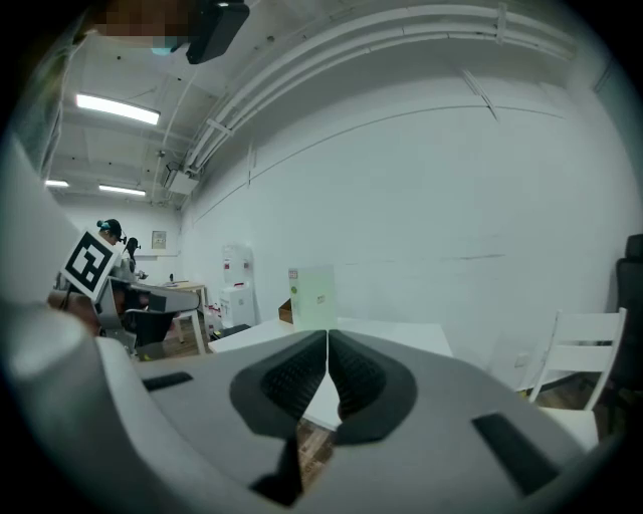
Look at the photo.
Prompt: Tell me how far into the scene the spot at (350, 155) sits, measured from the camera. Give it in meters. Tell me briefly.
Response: The spot at (350, 155) sits 1.028 meters from the camera.

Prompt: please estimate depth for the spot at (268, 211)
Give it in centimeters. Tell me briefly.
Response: The spot at (268, 211) lies at roughly 146.7 centimeters from the camera.

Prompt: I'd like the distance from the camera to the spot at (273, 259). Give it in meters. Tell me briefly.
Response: Relative to the camera, the spot at (273, 259) sits at a depth of 1.411 meters.

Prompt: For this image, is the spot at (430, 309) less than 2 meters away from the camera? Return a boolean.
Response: true

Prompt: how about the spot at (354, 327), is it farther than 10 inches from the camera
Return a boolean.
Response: true

